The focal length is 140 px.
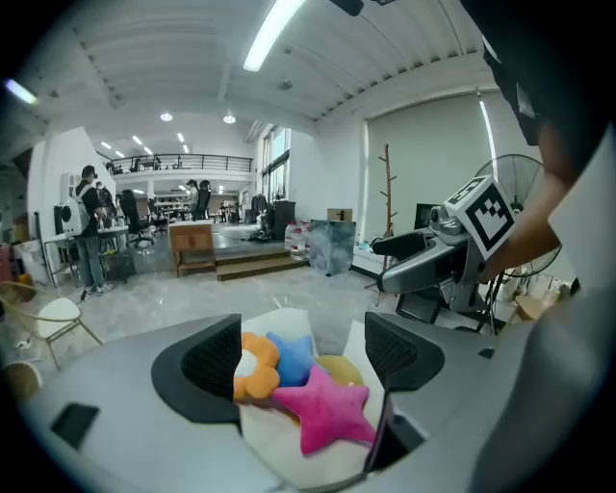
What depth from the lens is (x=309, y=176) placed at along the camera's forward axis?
3.23 m

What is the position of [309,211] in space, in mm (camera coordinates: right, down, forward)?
(79, -721, 3304)

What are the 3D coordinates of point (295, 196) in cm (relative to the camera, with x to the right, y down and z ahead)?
(-26.8, -122.8, 380.8)

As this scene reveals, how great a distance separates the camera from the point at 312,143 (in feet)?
9.83

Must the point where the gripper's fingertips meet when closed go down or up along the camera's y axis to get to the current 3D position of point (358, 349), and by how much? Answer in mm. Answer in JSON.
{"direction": "down", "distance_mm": 497}

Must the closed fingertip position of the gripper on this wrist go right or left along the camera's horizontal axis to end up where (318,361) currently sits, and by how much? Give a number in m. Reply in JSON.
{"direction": "right", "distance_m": 0.053}

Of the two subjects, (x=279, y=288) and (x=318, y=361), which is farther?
(x=279, y=288)

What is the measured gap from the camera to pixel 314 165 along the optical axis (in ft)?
9.91

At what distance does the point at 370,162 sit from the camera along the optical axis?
2061 millimetres

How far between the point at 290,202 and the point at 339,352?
2.92 metres

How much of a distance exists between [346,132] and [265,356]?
3035 mm

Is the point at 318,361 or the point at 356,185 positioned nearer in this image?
the point at 318,361

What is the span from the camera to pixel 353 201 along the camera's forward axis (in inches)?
87.45

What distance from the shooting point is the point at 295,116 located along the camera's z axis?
239.5 centimetres

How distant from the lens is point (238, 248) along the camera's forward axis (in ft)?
8.05

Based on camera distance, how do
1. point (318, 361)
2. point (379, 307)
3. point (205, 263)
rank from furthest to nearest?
point (205, 263) → point (379, 307) → point (318, 361)

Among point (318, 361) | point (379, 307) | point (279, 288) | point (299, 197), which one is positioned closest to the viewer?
point (318, 361)

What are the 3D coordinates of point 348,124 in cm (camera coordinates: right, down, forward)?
(74.1, -204.1, 206.9)

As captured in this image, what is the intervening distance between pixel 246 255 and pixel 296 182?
2445 mm

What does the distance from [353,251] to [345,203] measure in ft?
2.69

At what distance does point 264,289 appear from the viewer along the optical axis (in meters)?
1.65

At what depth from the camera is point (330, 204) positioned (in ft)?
8.80

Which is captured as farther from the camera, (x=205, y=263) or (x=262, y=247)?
(x=262, y=247)

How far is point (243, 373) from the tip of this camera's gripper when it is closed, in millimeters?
560

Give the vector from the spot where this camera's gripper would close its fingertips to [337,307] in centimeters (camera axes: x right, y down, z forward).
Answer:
(30.1, 58.7, 124.3)

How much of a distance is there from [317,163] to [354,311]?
290.3 cm

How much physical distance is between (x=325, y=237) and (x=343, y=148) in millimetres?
1646
